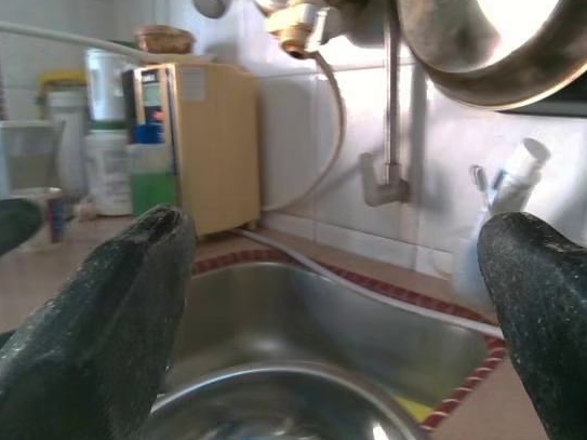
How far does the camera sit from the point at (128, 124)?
798 mm
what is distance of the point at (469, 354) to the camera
441 mm
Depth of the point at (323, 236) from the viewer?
720 mm
